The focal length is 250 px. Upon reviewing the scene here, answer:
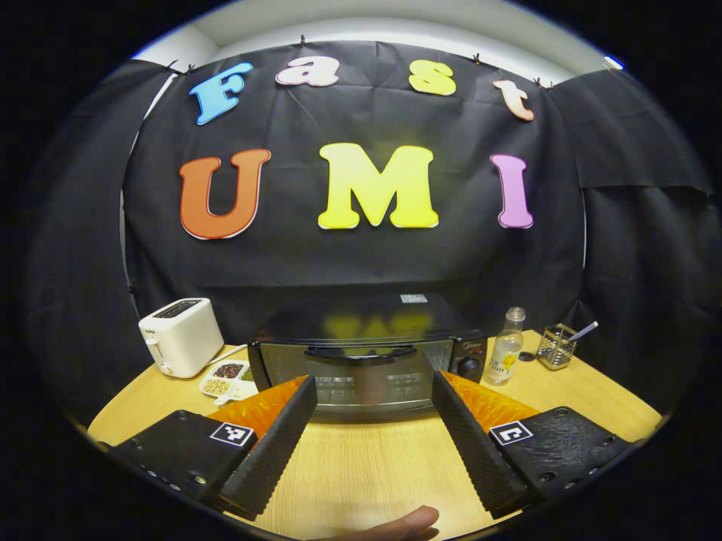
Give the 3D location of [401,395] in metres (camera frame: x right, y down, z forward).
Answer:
(0.057, 0.210, 0.308)

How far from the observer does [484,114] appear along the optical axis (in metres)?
0.61

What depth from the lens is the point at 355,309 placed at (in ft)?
1.26

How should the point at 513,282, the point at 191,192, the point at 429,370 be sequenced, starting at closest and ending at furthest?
the point at 429,370
the point at 191,192
the point at 513,282

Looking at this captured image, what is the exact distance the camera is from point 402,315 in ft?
1.16

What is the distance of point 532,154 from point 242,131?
976mm

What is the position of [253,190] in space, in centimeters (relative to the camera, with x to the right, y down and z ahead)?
(-30.5, -25.4, 59.2)

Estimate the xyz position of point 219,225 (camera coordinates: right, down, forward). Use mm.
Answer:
(-403, -144, 586)

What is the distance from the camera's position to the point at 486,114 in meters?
0.61

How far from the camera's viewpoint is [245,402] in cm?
9.6

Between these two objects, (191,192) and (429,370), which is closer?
(429,370)

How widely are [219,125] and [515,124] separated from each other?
3.406 ft

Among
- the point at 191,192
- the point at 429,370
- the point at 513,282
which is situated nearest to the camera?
the point at 429,370

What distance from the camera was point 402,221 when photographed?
2.088 feet

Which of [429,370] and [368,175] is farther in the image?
[368,175]

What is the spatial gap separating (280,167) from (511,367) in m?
0.79

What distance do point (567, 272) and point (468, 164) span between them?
0.61 metres

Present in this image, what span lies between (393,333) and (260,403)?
0.730 ft

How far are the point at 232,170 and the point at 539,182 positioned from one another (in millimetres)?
1001

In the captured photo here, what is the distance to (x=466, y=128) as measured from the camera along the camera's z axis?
628 mm

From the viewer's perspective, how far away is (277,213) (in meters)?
0.60

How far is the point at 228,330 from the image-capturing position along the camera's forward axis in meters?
0.62

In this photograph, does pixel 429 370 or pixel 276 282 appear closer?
pixel 429 370
